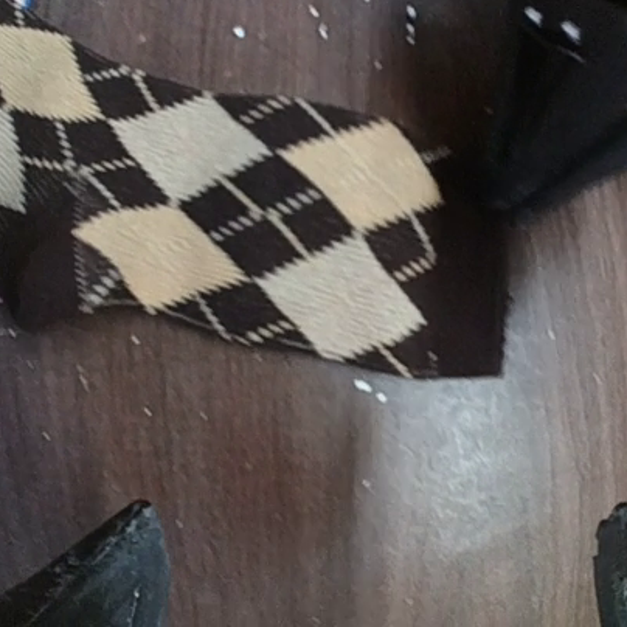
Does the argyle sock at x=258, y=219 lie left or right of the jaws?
left

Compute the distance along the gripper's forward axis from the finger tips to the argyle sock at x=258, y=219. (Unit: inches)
3.4 inches

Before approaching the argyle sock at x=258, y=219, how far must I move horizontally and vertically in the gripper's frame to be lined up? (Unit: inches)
left: 1.5 inches; up: 1.4 inches

